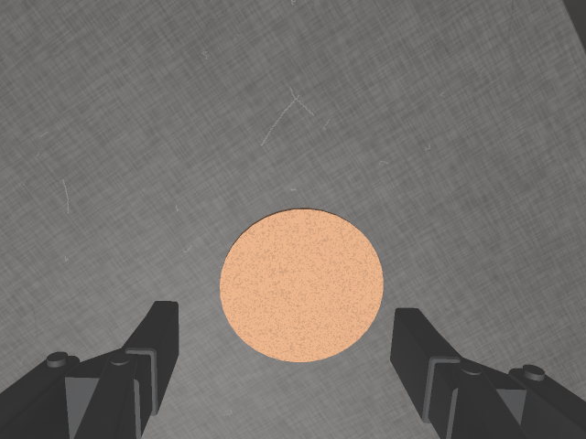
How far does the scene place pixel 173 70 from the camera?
0.207 meters

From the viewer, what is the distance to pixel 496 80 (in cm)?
22.1

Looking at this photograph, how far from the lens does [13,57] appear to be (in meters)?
0.200

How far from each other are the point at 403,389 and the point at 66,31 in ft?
0.863

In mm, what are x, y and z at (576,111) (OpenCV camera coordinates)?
(142, -54, 228)

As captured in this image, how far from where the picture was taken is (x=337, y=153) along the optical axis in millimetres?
223

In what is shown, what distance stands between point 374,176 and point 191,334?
0.133 m

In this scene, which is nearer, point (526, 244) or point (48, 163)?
point (48, 163)

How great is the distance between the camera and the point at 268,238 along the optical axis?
0.227 m

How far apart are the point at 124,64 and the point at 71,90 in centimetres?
2.9

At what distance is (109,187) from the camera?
0.218 m

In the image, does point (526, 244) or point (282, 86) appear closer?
point (282, 86)

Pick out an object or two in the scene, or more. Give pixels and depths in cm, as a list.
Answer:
- coaster (301, 284): 23.4 cm

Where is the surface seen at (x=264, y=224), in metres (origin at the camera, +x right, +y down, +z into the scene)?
(-0.015, 0.003, 0.225)

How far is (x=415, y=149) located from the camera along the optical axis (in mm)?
226

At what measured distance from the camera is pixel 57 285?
228 millimetres

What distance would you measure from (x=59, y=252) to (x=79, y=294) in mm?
25
